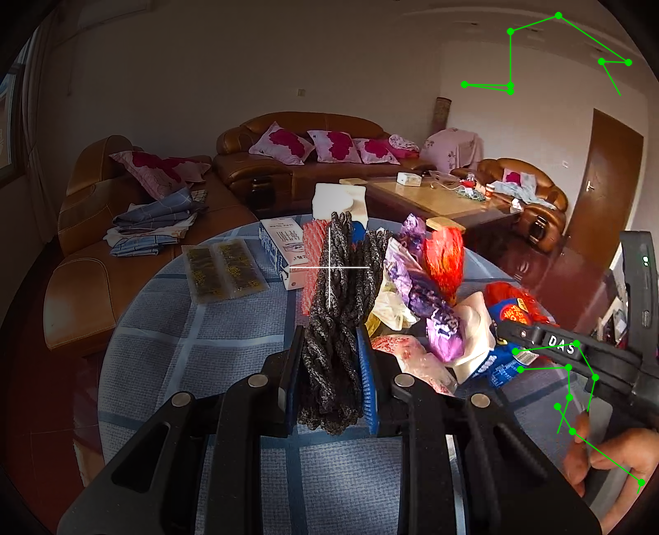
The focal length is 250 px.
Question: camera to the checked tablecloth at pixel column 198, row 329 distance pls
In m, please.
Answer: 0.24 m.

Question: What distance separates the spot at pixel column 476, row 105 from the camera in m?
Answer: 2.91 m.

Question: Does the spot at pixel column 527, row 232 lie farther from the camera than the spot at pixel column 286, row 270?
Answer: Yes.

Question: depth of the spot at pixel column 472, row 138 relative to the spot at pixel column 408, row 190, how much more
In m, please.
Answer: 1.58 m.

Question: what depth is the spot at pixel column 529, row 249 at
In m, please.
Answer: 2.00 m.

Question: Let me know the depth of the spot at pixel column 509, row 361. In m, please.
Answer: 0.17 m.

